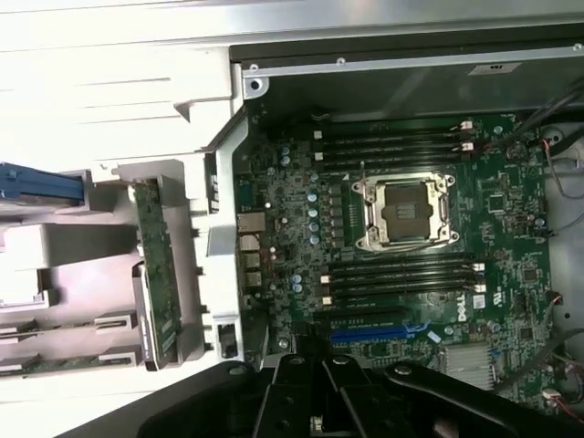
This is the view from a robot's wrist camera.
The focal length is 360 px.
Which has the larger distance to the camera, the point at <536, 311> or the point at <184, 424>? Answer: That's the point at <536, 311>.
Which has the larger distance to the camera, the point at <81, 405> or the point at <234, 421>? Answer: That's the point at <81, 405>.
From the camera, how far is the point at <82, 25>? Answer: The depth is 36.8 cm.
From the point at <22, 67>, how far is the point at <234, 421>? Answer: Roughly 43.4 cm in a straight line.
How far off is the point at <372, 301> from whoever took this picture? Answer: I'd estimate 35.5 cm.
